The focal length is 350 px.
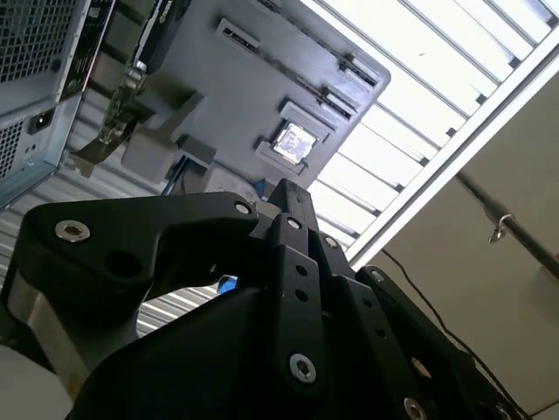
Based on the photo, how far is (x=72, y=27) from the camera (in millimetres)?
256

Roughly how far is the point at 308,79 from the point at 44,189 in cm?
32.7

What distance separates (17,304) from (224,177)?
0.288m

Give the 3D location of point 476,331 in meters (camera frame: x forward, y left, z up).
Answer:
(1.713, -0.989, -0.609)

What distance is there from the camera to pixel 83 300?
0.214ft

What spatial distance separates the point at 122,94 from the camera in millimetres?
270

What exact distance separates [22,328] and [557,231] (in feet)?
5.816

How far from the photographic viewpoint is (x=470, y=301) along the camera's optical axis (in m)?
1.601

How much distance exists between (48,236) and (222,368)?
0.042m

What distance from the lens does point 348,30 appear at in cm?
31.2

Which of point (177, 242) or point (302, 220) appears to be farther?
point (302, 220)

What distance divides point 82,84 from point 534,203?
153.9 cm

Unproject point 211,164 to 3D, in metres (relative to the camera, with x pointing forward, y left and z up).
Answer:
(0.358, 0.069, 0.046)

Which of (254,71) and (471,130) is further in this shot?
(471,130)

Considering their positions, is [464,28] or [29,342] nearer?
[29,342]

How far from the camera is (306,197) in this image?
0.502ft

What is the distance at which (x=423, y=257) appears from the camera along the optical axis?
4.829 ft

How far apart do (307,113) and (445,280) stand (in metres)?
1.458

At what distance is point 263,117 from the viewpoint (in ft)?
1.139

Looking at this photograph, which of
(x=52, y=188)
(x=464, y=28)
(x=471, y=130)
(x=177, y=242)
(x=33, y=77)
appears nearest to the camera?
(x=177, y=242)

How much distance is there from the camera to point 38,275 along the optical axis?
6.6 cm

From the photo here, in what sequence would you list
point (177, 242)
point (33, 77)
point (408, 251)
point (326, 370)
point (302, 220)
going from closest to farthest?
point (326, 370) → point (177, 242) → point (302, 220) → point (33, 77) → point (408, 251)

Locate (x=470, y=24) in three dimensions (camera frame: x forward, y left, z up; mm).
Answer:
(309, -173, 167)
